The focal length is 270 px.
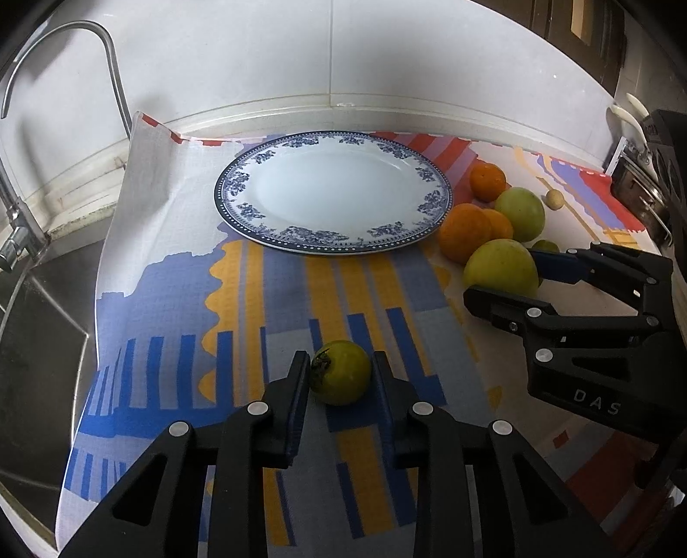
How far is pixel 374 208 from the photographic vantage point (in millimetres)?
216

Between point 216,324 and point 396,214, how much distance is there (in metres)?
0.156

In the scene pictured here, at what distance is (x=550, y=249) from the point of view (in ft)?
0.552

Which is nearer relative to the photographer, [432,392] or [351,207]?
[432,392]

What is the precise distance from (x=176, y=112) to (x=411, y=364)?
0.377m

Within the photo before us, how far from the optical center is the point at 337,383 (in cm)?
10.5

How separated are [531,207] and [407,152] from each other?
0.506 ft

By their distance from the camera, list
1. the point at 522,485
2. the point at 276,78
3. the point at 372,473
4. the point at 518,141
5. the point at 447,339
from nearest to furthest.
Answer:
the point at 522,485 < the point at 372,473 < the point at 447,339 < the point at 276,78 < the point at 518,141

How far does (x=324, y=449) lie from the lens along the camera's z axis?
105 mm

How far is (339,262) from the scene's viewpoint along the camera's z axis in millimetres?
177

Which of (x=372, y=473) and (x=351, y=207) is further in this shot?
(x=351, y=207)

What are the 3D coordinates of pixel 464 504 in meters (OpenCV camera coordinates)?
(0.026, 0.046, 0.036)

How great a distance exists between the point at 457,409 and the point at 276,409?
97 millimetres

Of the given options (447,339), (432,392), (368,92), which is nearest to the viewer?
(432,392)

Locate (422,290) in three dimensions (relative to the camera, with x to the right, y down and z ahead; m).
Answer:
(0.051, 0.007, 0.167)

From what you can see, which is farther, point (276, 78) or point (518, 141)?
point (518, 141)

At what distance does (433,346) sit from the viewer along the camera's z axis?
143 millimetres

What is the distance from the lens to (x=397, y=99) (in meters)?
0.297

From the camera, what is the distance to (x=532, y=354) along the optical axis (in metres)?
0.082

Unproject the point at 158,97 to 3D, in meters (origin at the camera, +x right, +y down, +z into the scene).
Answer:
(-0.230, -0.233, 0.215)

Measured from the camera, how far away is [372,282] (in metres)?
0.169

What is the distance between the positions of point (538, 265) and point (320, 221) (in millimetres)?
160

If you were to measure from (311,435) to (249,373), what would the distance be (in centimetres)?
4.6
